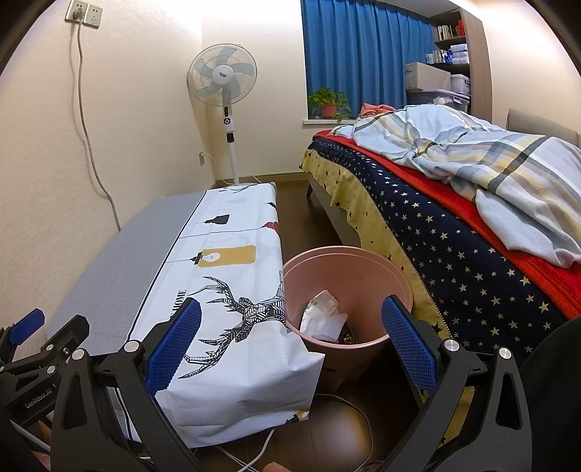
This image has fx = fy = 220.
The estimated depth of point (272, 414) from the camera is 20.2 centimeters.
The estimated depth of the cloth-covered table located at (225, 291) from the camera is 33.5 centimeters.
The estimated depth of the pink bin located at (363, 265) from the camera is 46.1 centimeters.
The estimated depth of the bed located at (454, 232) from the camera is 24.3 centimeters.
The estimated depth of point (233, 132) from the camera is 137.9 centimeters.
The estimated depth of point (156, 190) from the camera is 78.5 centimeters.
